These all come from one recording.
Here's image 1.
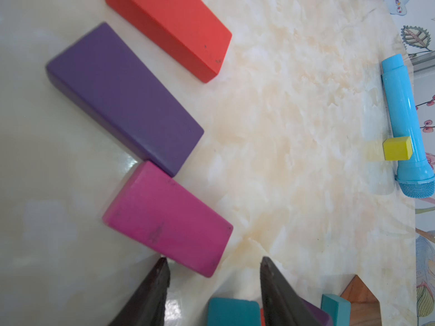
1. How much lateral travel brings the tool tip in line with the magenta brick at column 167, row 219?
Left: 2.2 cm
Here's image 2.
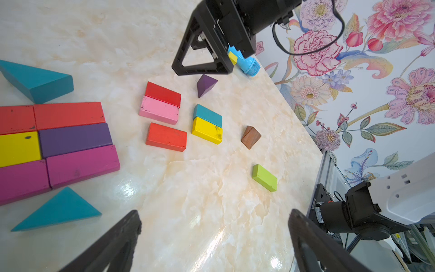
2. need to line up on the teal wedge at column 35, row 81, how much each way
Left: 19.3 cm, then up: 6.0 cm
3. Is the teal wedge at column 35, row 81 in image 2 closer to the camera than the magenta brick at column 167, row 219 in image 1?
No
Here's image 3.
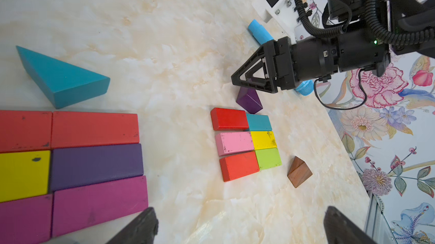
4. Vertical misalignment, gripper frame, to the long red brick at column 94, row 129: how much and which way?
Up: 1.2 cm
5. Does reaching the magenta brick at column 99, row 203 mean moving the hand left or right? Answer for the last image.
Left
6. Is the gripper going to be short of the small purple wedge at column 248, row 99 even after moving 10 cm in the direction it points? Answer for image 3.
Yes
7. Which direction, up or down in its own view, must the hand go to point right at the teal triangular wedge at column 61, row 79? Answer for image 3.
Up
